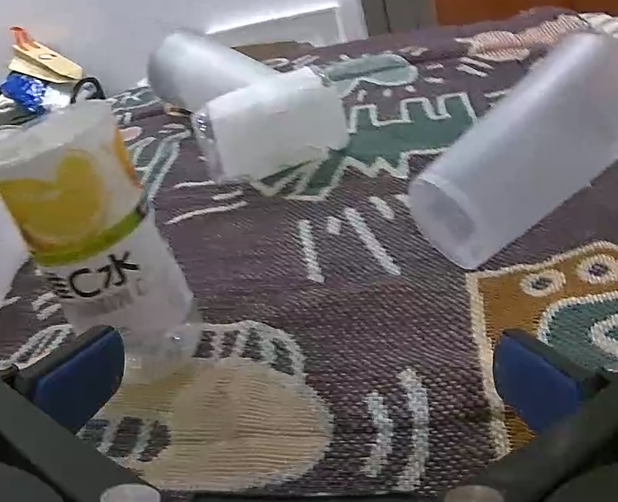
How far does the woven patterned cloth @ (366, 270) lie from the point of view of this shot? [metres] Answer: 0.319 m
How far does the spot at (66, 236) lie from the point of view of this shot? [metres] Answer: 0.228 m
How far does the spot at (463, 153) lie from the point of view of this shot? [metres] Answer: 0.288 m
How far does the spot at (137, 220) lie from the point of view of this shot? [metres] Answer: 0.247 m
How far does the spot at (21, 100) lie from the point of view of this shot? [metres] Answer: 1.855 m
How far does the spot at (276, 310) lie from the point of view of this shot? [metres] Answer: 0.305 m
